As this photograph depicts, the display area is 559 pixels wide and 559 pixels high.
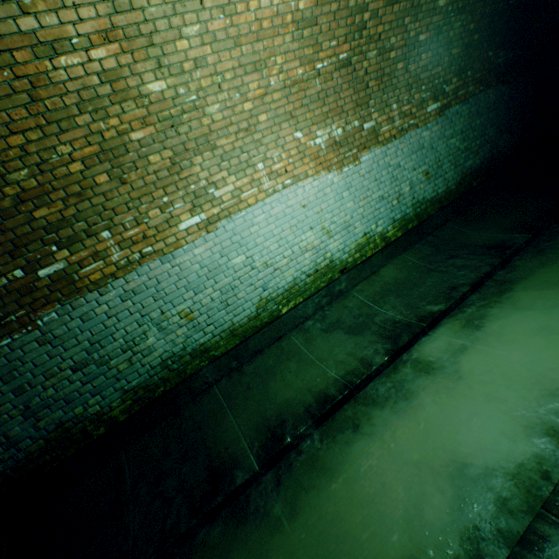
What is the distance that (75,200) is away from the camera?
3086mm

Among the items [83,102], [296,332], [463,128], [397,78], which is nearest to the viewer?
[83,102]

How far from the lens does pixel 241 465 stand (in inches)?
110

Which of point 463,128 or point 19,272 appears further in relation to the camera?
point 463,128

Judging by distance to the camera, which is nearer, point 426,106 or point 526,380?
point 526,380

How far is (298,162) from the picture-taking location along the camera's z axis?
13.8 feet

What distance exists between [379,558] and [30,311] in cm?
388

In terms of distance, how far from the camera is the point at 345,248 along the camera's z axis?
185 inches

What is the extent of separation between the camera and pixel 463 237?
4969 millimetres

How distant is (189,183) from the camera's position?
3.60 meters

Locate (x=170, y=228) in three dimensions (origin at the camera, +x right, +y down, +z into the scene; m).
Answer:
(-1.39, -0.65, 3.57)

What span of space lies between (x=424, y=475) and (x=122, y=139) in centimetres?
427

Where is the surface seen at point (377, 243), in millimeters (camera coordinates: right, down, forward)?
(1750, -645, 4977)

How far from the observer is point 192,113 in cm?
338

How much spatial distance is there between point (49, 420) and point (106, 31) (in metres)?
4.10

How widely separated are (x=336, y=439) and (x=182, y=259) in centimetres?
275

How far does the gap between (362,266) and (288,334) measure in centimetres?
176

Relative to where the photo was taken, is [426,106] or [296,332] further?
[426,106]

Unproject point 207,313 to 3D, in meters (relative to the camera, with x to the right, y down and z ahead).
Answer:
(-0.99, 0.46, 3.86)

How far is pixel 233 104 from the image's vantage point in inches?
141

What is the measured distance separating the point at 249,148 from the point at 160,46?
55.2 inches

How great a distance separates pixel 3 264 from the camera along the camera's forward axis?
2920 millimetres

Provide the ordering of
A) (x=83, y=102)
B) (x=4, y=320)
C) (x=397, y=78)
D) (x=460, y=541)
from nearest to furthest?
(x=460, y=541) < (x=83, y=102) < (x=4, y=320) < (x=397, y=78)
